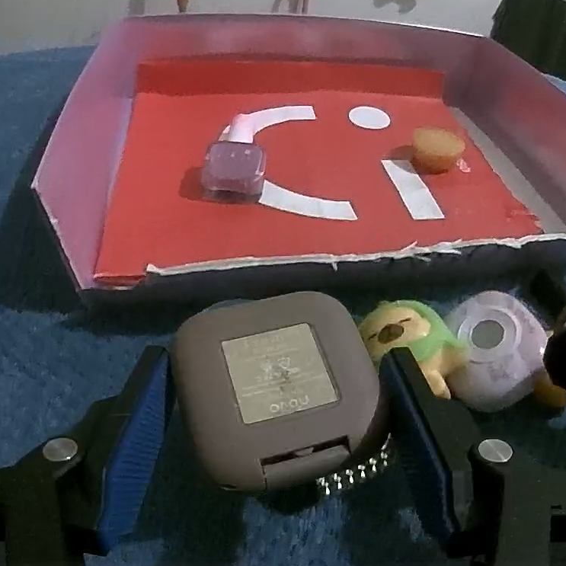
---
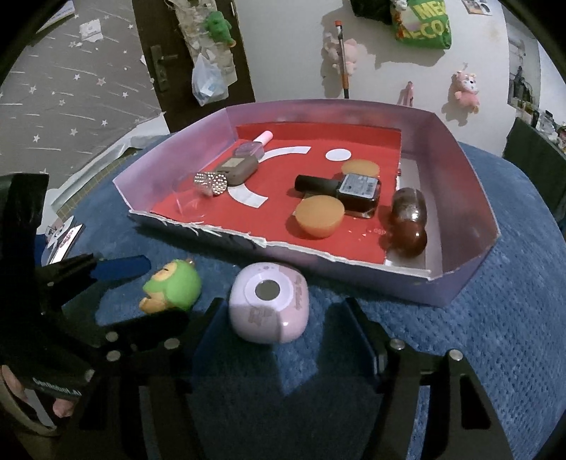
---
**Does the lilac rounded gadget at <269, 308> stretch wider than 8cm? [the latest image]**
No.

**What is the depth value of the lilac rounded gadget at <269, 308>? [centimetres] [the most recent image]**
10.7

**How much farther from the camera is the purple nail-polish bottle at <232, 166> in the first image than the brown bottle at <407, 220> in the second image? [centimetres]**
12.0

